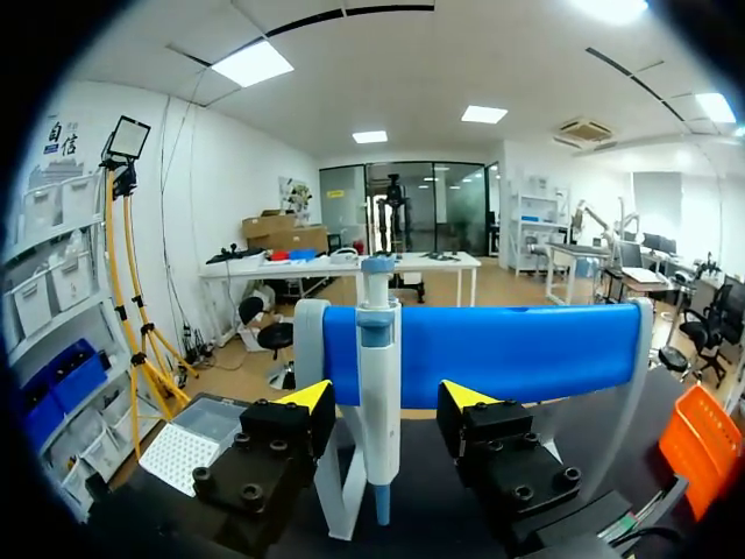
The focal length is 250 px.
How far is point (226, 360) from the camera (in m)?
1.81
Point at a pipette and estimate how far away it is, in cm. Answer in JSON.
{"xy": [378, 351], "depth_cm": 12.3}
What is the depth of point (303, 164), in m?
4.47
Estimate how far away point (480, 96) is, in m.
2.16
